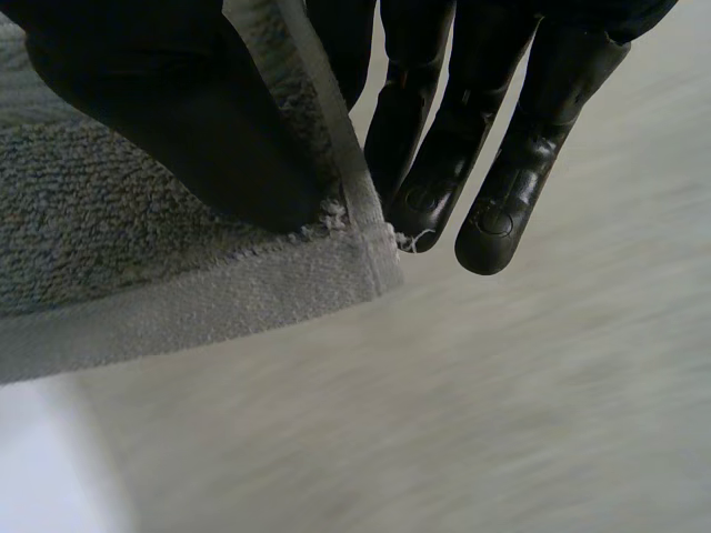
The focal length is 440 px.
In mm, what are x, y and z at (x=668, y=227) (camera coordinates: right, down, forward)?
(437, -49, 598)

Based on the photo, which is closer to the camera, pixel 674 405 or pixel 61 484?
pixel 61 484

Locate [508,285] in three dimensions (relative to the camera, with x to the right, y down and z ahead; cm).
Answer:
(20.9, 3.1, 58.4)

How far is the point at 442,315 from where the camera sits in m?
0.579

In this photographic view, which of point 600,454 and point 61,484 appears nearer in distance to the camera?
point 61,484

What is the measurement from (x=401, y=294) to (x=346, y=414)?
0.179 metres

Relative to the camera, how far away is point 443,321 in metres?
0.580

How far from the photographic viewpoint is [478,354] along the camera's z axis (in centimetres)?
59.0

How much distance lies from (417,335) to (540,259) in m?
0.195

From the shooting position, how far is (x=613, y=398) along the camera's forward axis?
61.4cm

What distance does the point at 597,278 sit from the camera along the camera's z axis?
1.950 feet

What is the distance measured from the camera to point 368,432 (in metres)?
0.592

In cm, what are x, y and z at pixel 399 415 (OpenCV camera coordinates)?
(6.5, 20.7, 59.2)

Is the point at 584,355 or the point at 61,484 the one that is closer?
the point at 61,484

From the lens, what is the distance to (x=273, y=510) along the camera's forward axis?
595mm

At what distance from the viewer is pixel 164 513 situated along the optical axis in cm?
59.0

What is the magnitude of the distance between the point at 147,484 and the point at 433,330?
0.438 m

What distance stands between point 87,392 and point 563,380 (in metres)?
0.631

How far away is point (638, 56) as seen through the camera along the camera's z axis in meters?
0.558

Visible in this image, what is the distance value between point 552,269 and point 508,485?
1.026 feet

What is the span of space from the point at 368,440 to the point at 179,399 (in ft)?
0.845
